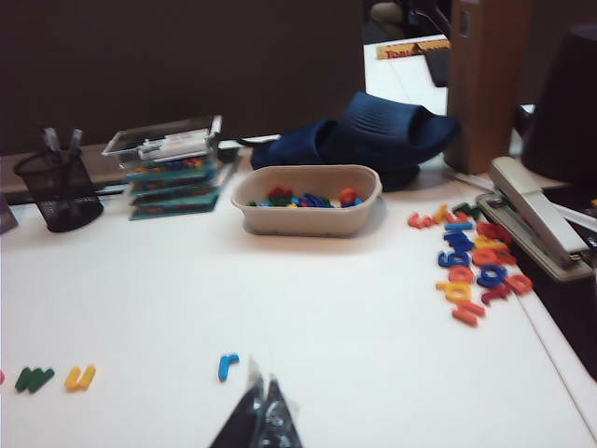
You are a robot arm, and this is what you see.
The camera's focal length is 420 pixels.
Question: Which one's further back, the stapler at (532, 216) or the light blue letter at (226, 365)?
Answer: the stapler

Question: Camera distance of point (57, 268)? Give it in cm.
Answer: about 55.0 cm

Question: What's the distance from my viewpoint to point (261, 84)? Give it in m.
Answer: about 0.719 m

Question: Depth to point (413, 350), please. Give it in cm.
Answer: about 36.9 cm

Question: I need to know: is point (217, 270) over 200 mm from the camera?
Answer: yep

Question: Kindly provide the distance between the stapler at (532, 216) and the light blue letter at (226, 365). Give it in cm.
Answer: about 33.7 cm

